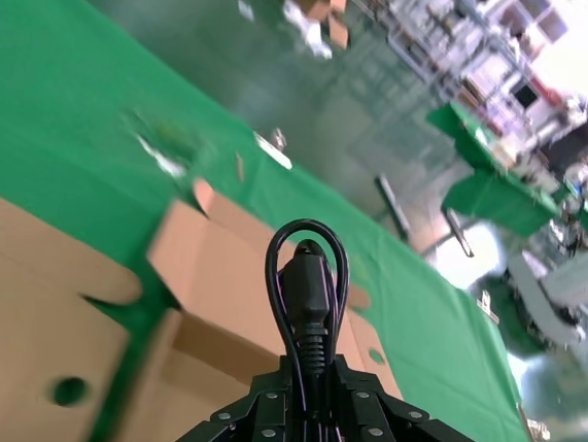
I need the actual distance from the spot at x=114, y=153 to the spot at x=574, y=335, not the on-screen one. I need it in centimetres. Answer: 363 cm
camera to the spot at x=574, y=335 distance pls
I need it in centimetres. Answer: 305 cm
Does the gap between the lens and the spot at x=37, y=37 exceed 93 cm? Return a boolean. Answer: false
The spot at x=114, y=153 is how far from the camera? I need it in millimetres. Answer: 459 mm
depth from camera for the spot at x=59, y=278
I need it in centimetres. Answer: 33 cm
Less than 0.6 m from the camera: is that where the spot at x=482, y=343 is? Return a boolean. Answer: false
